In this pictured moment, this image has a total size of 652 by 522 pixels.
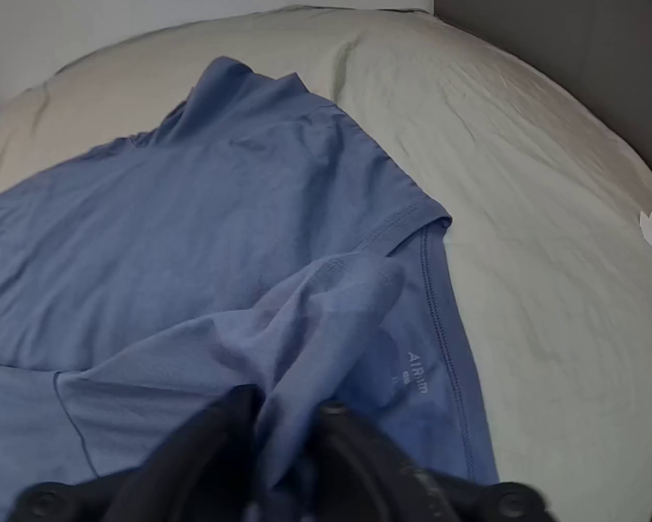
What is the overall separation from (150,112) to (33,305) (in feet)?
0.928

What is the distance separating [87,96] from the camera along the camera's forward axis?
39.3 cm

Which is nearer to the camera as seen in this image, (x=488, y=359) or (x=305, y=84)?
(x=488, y=359)

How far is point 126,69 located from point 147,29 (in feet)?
1.905

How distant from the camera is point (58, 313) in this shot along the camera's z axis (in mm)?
139

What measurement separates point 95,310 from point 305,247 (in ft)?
0.468

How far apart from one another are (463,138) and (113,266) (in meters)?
0.326

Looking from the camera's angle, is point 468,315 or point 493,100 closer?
point 468,315

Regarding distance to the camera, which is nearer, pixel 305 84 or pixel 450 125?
pixel 450 125

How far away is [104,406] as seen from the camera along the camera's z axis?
110 millimetres

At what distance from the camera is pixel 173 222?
0.615 feet

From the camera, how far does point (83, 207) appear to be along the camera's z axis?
0.198 meters

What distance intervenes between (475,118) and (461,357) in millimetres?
282

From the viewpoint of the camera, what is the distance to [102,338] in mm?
134

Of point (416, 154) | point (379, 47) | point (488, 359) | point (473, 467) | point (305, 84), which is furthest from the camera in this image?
point (379, 47)

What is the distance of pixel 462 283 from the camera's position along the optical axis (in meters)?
0.166

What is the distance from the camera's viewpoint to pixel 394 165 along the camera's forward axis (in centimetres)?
22.2

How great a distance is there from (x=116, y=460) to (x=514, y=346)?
221 millimetres

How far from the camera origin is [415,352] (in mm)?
142

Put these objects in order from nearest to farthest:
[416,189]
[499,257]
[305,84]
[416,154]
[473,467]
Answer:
[473,467], [499,257], [416,189], [416,154], [305,84]

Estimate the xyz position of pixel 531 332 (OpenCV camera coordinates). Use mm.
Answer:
(125, 42, 147)

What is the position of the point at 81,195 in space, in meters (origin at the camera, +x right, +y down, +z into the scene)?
(-0.232, -0.065, 0.209)

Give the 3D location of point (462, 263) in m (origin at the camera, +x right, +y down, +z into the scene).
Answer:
(0.087, 0.001, 0.175)
